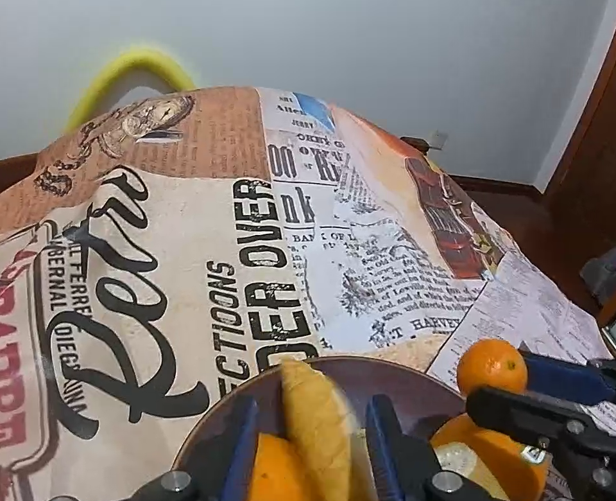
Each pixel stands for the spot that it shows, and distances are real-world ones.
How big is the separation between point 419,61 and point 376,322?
1.45 meters

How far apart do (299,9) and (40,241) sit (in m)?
1.20

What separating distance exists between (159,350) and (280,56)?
1270mm

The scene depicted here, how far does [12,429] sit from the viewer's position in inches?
5.98

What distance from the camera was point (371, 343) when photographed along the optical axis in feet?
0.89

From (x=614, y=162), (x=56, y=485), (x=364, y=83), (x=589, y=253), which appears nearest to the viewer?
(x=56, y=485)

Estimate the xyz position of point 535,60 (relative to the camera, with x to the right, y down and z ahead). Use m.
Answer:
(1.078, -0.967, 1.531)

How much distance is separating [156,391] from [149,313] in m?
0.07

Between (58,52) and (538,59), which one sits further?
(538,59)

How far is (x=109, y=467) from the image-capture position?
0.15 m

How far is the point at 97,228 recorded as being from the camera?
288 millimetres

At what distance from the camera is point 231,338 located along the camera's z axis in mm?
252

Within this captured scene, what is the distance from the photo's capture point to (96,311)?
24.8 cm

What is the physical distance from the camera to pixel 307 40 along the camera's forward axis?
4.098ft

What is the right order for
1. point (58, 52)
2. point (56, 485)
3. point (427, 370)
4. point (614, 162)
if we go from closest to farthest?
point (56, 485)
point (427, 370)
point (58, 52)
point (614, 162)

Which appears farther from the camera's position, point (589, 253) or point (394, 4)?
point (589, 253)

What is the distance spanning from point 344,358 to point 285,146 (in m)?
0.32

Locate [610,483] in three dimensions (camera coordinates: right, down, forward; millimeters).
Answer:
(89, 64, 74)

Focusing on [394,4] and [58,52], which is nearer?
[58,52]

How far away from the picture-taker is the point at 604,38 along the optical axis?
4.719 feet

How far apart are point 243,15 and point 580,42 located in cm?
169.6

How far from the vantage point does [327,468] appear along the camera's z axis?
12.3 cm

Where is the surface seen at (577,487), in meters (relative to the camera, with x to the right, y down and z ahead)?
(0.084, 0.069, 0.084)
